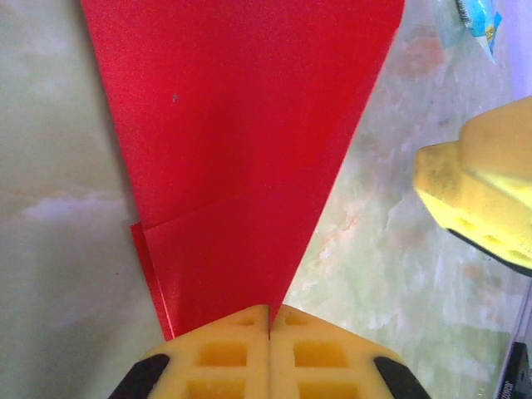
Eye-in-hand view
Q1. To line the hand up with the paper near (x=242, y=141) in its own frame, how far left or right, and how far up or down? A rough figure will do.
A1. 0.01 m left, then 0.04 m up

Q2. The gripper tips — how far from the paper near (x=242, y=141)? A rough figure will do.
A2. roughly 0.05 m

